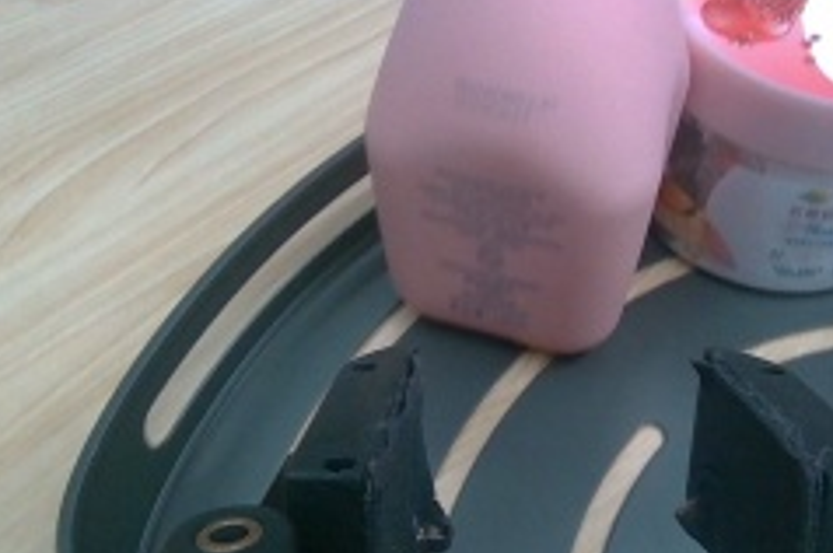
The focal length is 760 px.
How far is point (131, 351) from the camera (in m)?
0.225
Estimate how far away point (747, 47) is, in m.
0.184
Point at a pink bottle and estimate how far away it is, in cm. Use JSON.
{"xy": [530, 96], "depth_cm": 15.5}
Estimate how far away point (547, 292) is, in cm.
19.1
